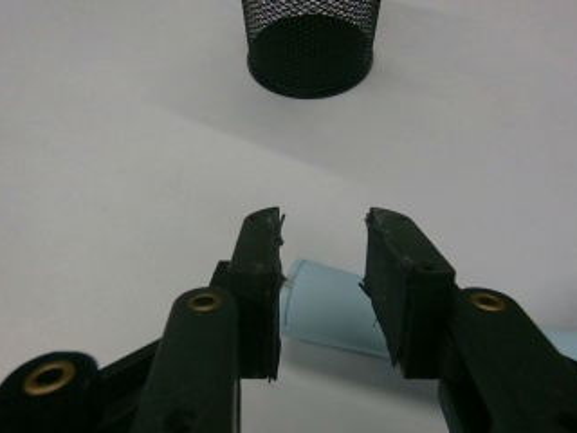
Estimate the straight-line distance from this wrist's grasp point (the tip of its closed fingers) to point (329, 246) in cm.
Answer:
7.2

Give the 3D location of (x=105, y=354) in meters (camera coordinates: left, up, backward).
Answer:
(0.075, -0.057, -0.161)

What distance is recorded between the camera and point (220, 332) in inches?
2.51

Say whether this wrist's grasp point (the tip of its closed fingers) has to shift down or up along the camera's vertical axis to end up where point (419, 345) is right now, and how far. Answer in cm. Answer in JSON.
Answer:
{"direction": "down", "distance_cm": 1.7}

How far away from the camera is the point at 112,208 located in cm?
20.1

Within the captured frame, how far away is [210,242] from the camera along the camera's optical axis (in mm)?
187

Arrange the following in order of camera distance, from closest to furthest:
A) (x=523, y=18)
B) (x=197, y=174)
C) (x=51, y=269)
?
(x=51, y=269), (x=197, y=174), (x=523, y=18)

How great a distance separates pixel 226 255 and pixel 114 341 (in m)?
0.059

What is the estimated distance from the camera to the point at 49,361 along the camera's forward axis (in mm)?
62

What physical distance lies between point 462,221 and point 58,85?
26.3cm

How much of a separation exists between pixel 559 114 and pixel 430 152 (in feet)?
0.274

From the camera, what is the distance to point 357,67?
234mm

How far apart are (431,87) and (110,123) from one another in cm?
19.7

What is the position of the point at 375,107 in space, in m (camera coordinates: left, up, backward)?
(-0.052, 0.065, -0.233)

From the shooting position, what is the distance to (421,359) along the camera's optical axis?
0.073 m

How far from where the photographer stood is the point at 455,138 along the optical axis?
216 millimetres

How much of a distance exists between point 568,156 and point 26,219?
285 millimetres

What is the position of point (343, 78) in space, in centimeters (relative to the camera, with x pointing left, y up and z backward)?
(-3.3, 8.3, -23.4)

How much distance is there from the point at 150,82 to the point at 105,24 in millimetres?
87

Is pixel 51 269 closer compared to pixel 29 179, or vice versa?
pixel 51 269

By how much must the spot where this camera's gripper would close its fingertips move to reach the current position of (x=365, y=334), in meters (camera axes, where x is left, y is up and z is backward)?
(-0.017, -0.035, -0.023)

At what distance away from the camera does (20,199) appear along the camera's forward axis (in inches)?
8.19

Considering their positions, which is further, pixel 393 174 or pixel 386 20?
pixel 386 20

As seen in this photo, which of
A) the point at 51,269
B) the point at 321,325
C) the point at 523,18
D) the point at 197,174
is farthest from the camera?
the point at 523,18

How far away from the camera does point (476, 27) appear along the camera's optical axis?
0.890 feet

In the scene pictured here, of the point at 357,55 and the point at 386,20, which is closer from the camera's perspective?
the point at 357,55

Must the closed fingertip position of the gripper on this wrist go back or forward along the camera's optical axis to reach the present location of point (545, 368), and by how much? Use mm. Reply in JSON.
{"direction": "back", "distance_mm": 59}
